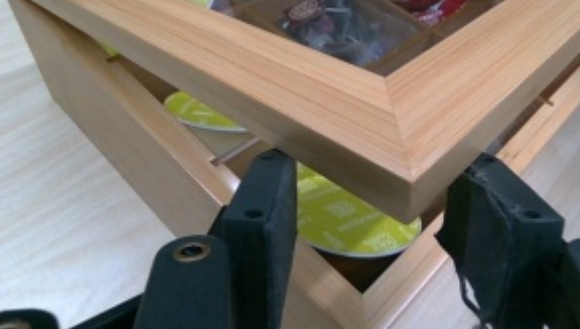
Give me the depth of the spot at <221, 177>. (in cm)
15.4

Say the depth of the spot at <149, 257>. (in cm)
21.3

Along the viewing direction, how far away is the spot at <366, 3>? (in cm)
24.2

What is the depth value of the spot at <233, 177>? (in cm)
15.4

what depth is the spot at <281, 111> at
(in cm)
9.2

